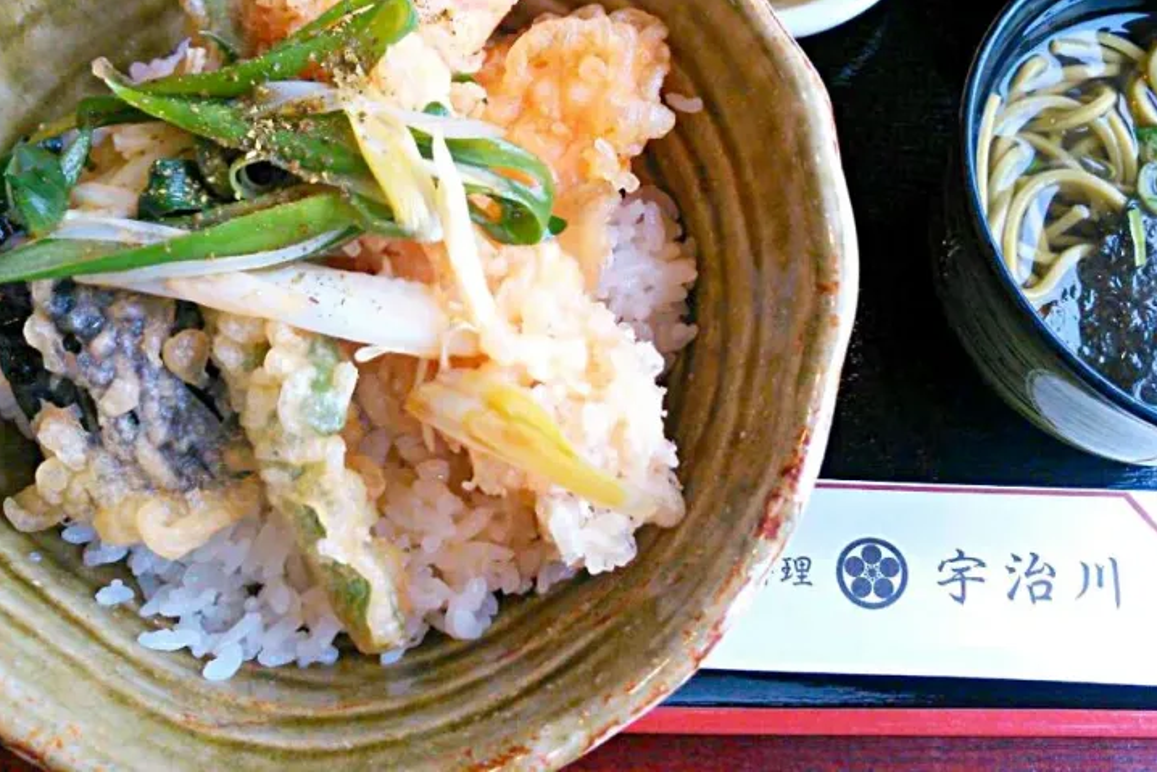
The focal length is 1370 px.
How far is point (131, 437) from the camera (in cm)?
22.9
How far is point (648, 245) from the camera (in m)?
0.273
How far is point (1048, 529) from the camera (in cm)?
29.0
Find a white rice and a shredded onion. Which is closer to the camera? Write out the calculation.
White rice: at (418, 508), depth ≈ 25.5 cm
Shredded onion: at (321, 305), depth ≈ 22.9 cm
Comparison: 22.9 < 25.5
Closer: shredded onion
